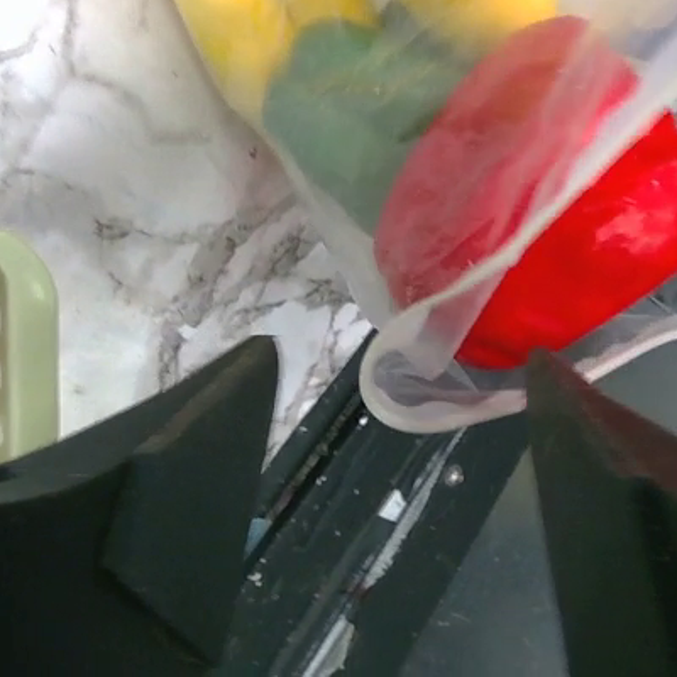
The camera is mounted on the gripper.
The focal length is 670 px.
**Question:** L/R offset to the red pepper at <606, 254> from the tips, in centimeters?
**Answer:** It's 5.0 centimeters right.

**Question:** How far ahead along the tool axis is the red pepper at <606, 254> from the TCP, in centimeters?
**Answer:** About 2.5 centimeters.

